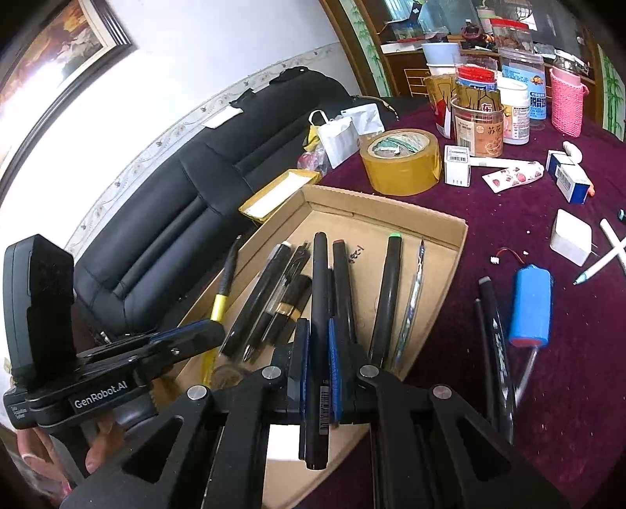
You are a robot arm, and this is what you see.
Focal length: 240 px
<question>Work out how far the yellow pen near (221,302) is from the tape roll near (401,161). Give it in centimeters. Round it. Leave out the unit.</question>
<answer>24</answer>
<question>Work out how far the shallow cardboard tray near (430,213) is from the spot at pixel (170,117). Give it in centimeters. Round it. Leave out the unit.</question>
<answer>130</answer>
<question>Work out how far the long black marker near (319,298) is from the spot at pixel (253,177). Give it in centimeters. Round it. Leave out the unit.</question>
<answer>102</answer>
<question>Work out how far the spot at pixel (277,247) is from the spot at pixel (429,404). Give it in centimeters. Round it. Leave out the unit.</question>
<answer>25</answer>
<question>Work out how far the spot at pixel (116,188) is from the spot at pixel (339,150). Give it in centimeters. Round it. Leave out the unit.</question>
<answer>108</answer>
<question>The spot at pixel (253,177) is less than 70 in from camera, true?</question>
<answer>yes</answer>
